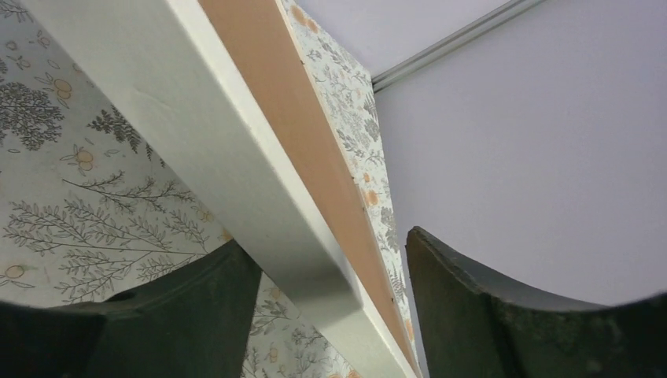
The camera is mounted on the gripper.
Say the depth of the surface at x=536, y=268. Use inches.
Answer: Roughly 22.4 in
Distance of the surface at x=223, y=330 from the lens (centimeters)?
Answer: Roughly 9.7 cm
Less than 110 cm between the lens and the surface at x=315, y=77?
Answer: Yes
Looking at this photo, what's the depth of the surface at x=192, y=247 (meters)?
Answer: Roughly 0.312 m
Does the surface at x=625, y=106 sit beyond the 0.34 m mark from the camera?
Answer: Yes
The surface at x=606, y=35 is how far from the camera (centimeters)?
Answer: Roughly 58.5 cm
